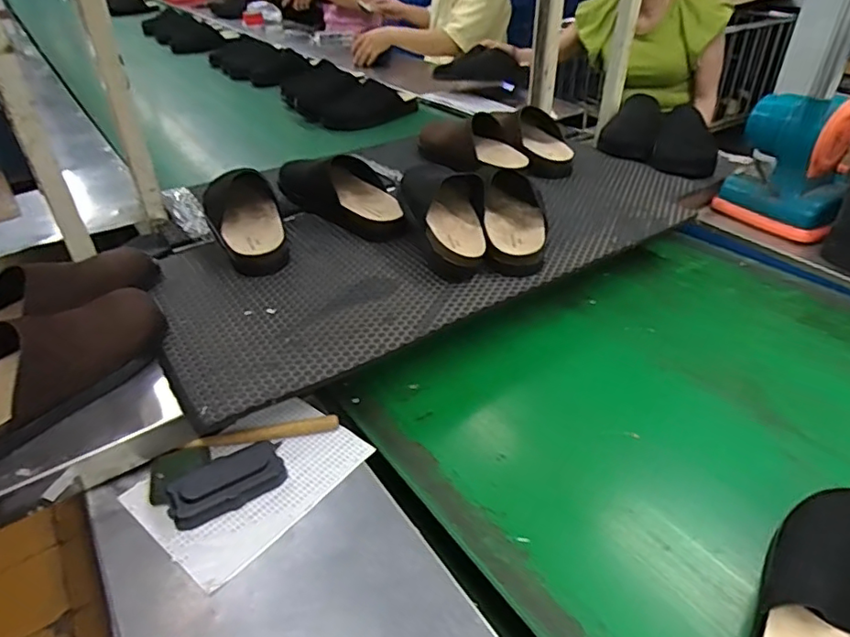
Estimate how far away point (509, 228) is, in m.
0.794
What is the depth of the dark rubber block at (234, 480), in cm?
54.2
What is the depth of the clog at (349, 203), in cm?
91.8
